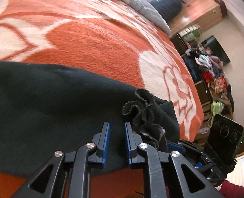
depth reading for the spot at pixel (193, 123): 46 cm
lens-to-spot at pixel (144, 83) distance: 30 cm
the spot at pixel (169, 26) distance from viewpoint: 182 cm
closer: the spot at pixel (61, 104) or the spot at pixel (147, 71): the spot at pixel (61, 104)
camera depth of the spot at pixel (116, 28): 35 cm
distance between the spot at pixel (193, 123) and the spot at pixel (116, 28): 58 cm
